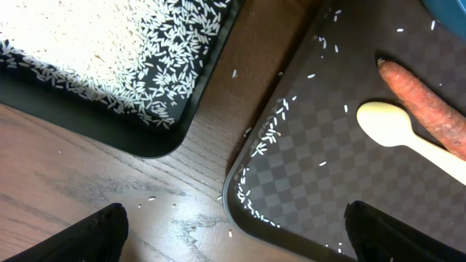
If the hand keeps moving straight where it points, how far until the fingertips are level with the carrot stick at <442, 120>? That'd be 0.099 metres.
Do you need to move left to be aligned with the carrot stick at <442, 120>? no
